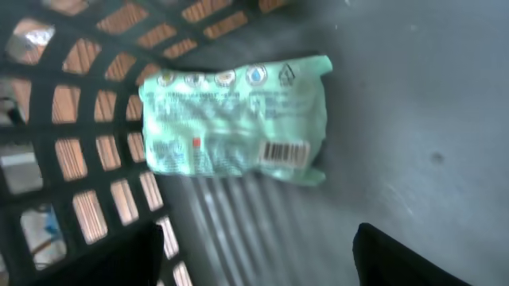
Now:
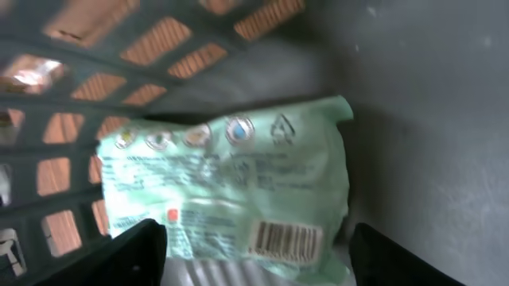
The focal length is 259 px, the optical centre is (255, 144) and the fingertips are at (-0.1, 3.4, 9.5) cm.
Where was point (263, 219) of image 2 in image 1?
[268, 140]
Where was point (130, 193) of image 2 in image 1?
[165, 123]
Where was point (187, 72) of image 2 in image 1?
[214, 34]
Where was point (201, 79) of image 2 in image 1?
[222, 41]
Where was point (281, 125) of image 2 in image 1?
[286, 71]
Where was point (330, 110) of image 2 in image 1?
[318, 64]
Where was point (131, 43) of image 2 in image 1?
[190, 4]
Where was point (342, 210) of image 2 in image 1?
[322, 135]
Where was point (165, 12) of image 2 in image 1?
out of view
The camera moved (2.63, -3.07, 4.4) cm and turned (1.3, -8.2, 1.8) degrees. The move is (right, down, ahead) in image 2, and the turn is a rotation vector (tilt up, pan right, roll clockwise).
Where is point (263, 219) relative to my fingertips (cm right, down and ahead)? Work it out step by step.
In image 1: (268, 140)
Lens distortion: small
With the camera's turn undone = (268, 140) rotated by (-1.3, 8.2, -1.8) degrees = (306, 145)
Parallax in y = 145 - 219 = -74 px
Pixels from centre = 145 - 144 = 1 px
Depth = (focal length · move down - pixels from centre · move ahead) / parallax = (259 · (-3.07) - 1 · 4.4) / (-74) = (-795.13 - 4.4) / (-74) = -799.53 / (-74) = 10.8 cm
Right of the camera = (x - centre x) · depth / focal length = (263 - 255) · 10.8 / 259 = 0.3 cm
Down from the camera = (y - centre y) · depth / focal length = (219 - 144) · 10.8 / 259 = 3.1 cm
From the fingertips = (right, down, depth) - fingertips = (0.3, 3.1, 10.8) - (-0.1, 3.4, 9.5) = (0.4, -0.3, 1.3) cm
Between the fingers? maybe
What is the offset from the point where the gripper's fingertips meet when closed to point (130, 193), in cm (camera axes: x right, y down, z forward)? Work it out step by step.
In image 1: (165, 123)
Lens distortion: small
With the camera's turn undone = (165, 123) rotated by (-1.3, 8.2, -1.8) degrees = (204, 132)
Parallax in x = 204 - 130 = 74 px
Pixels from centre = 204 - 255 = -51 px
Depth = (focal length · move right - pixels from centre · move ahead) / parallax = (259 · 2.63 - (-51) · 4.4) / 74 = (681.17 - (-224.4)) / 74 = 905.57 / 74 = 12.2 cm
Right of the camera = (x - centre x) · depth / focal length = (130 - 255) · 12.2 / 259 = -5.9 cm
Down from the camera = (y - centre y) · depth / focal length = (193 - 144) · 12.2 / 259 = 2.3 cm
From the fingertips = (right, down, depth) - fingertips = (-5.9, 2.3, 12.2) - (-0.1, 3.4, 9.5) = (-5.8, -1.1, 2.7) cm
Between the fingers? no
